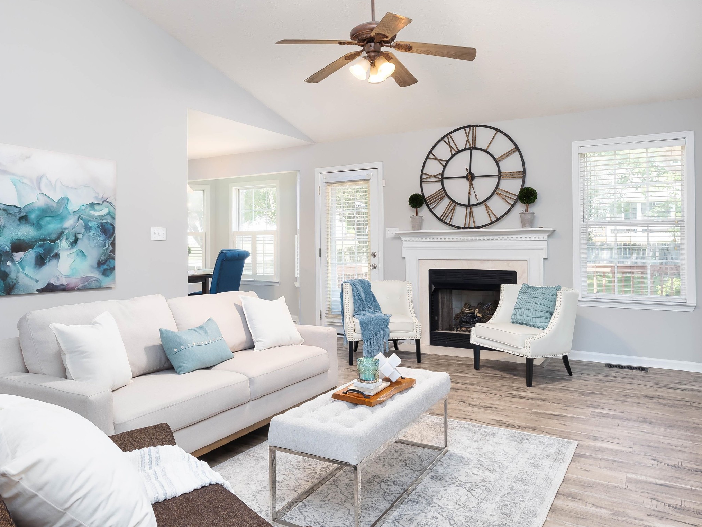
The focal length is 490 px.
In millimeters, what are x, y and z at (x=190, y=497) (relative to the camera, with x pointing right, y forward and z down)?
(-477, 1467, 695)

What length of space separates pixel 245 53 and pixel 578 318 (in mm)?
4132

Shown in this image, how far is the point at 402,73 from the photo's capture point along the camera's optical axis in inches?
122

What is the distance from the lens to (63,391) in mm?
2092

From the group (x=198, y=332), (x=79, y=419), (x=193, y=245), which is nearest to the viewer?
(x=79, y=419)

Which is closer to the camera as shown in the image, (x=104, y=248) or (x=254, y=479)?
(x=254, y=479)

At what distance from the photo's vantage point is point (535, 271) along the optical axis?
5.03 meters

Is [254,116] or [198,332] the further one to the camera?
[254,116]

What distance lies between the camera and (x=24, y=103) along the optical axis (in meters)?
3.48

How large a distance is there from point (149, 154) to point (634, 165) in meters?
4.51

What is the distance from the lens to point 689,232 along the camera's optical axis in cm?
446

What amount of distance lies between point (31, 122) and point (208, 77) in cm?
181

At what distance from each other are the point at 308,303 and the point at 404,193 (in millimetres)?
1897

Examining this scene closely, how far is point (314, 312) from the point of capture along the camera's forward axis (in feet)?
20.9

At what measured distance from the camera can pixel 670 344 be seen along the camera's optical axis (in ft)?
15.0

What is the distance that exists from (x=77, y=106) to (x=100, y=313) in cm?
199

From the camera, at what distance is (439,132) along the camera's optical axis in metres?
5.56

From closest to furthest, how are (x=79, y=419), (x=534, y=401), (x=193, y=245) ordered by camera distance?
(x=79, y=419)
(x=534, y=401)
(x=193, y=245)

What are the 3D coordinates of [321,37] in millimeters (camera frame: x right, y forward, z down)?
(-255, 4271, -1953)

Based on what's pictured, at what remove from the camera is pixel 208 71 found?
4.87 meters

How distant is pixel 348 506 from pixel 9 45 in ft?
12.0

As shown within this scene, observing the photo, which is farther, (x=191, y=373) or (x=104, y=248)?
(x=104, y=248)

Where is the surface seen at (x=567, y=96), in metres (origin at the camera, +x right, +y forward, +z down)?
(2.05, 4.66, -1.58)
